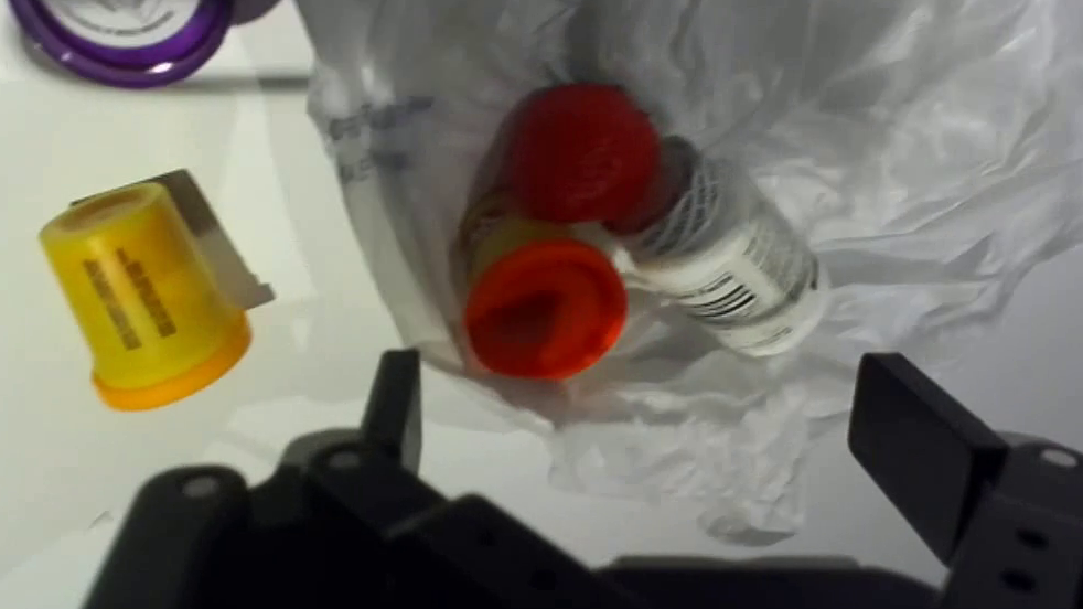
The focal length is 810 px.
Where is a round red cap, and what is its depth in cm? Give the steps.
Position in the image: (585, 149)
Opposite edges: (510, 153), (657, 153)
Size in the image = 657 - 510 = 147 px
Real size ≈ 4.6 cm
Depth = focal length · real size / size in the image = 810 · 4.6 / 147 = 25.3 cm
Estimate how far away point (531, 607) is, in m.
0.080
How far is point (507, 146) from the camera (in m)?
0.264
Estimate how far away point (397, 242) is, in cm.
24.3
